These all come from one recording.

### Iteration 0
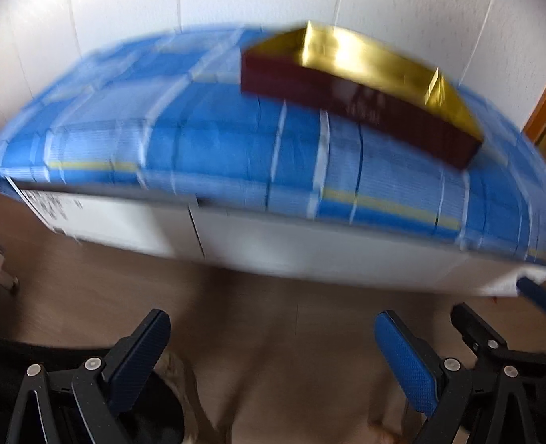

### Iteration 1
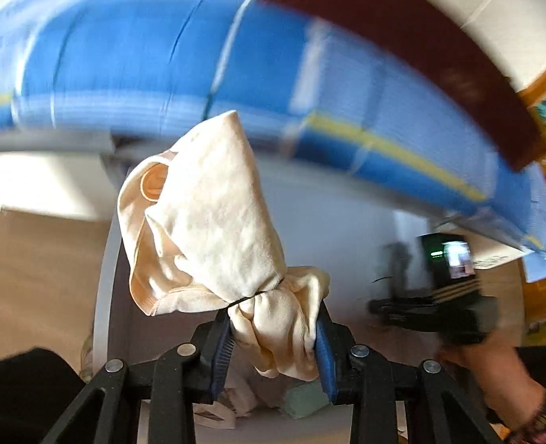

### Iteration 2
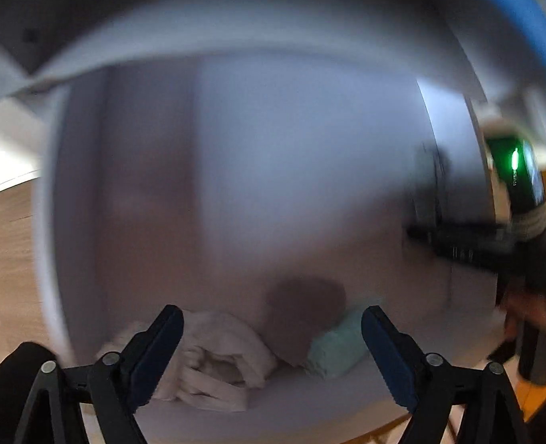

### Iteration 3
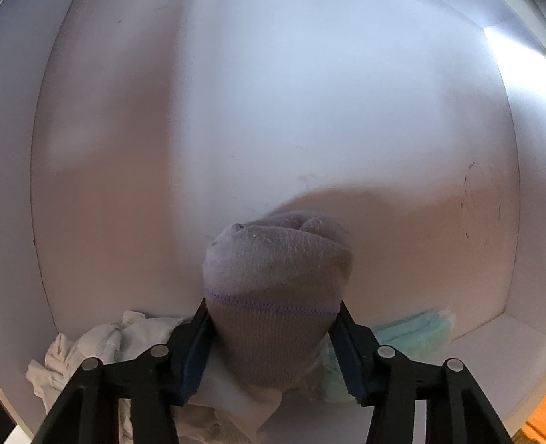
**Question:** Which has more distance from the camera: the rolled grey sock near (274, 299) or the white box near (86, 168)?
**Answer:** the white box

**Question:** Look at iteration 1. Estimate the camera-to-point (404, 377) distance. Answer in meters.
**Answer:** 0.060 metres.

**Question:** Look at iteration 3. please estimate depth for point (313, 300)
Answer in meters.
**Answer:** Point (313, 300) sits about 0.089 metres away.

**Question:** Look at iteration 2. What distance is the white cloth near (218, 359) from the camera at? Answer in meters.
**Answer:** Estimated at 0.188 metres.

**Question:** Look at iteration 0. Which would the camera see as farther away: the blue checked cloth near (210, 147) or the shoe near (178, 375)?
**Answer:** The shoe is more distant.

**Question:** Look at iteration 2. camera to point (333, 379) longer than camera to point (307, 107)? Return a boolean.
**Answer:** False

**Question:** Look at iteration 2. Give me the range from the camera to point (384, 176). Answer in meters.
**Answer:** The depth is 0.263 metres.

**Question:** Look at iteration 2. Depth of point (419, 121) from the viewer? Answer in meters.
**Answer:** I'd estimate 0.284 metres.

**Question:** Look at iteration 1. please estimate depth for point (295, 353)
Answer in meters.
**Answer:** It's about 0.089 metres away.

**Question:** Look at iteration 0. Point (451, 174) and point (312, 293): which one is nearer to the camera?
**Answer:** Should be point (451, 174).

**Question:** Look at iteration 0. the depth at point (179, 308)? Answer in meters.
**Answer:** Somewhere near 0.528 metres.

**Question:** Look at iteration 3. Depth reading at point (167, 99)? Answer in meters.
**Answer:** 0.126 metres, roughly.

